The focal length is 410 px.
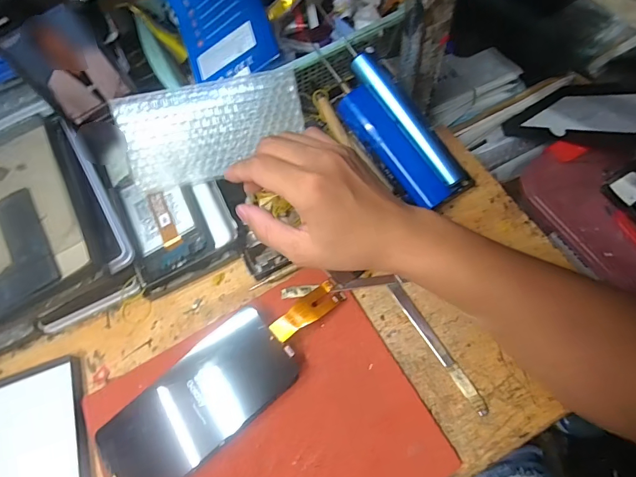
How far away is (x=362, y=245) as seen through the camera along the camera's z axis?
0.956ft

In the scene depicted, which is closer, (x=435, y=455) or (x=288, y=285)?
(x=435, y=455)

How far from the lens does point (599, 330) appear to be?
10.54 inches

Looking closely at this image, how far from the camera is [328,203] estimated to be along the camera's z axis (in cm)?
27.3

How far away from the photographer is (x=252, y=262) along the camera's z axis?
39.3cm

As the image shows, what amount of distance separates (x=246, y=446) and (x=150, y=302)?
6.42 inches

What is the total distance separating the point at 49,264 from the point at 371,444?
30.1 cm

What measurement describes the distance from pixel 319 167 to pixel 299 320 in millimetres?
143

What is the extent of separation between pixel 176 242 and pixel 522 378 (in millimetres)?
322

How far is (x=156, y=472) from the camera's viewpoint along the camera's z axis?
12.65 inches

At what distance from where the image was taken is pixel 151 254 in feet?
1.241

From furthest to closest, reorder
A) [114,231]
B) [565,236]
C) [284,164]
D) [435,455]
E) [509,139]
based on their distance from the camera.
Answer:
1. [509,139]
2. [565,236]
3. [114,231]
4. [435,455]
5. [284,164]

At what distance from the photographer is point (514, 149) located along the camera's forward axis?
50.5cm

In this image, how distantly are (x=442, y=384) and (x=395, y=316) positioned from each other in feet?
0.218

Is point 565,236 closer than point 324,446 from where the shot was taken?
No

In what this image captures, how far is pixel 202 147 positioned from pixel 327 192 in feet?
0.565

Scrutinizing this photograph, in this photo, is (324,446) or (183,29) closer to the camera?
(324,446)

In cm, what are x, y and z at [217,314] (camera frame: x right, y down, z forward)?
(-9.5, 7.1, 38.2)

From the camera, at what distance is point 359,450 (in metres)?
0.321

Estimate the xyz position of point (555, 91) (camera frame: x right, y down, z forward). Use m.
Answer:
(0.305, -0.188, 0.521)

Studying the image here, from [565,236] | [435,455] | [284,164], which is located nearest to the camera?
[284,164]

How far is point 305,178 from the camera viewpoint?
271 mm

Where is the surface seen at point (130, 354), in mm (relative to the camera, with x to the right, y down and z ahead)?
(-174, 107, 376)
